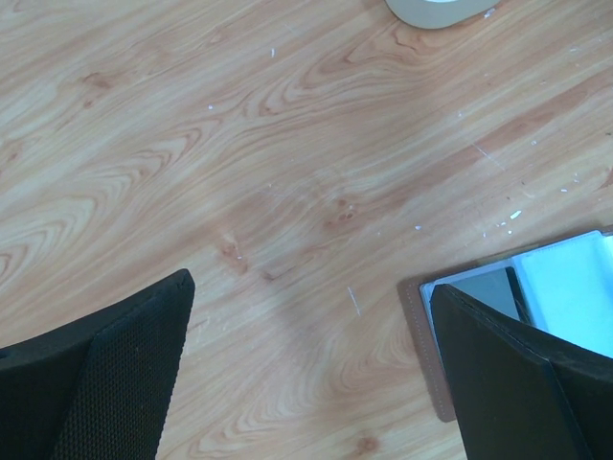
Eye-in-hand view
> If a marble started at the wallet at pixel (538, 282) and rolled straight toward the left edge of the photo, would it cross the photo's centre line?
Yes.
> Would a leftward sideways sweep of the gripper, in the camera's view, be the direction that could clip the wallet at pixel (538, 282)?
No.
